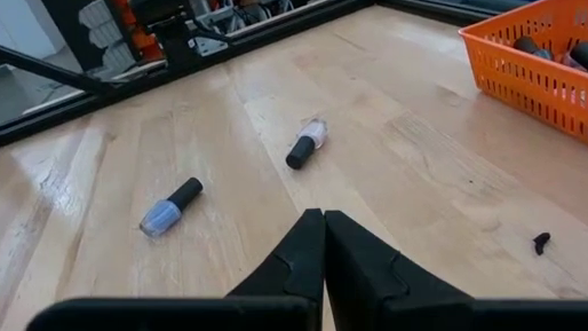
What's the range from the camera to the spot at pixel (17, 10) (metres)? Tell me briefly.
Somewhere near 3.549 metres.
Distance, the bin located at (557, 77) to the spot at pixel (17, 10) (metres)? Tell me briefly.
Roughly 4.626 metres.
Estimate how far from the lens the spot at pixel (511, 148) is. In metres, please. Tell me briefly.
The spot at pixel (511, 148) sits about 0.280 metres away.
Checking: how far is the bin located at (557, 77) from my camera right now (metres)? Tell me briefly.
Close to 0.254 metres.
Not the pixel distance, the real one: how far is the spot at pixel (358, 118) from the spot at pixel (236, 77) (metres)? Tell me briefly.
Just about 0.260 metres.
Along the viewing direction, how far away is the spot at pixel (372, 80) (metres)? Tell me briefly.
0.436 metres, roughly.
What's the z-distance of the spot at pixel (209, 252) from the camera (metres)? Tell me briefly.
Maybe 0.275 metres.
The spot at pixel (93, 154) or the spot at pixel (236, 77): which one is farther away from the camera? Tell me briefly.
My answer is the spot at pixel (236, 77).
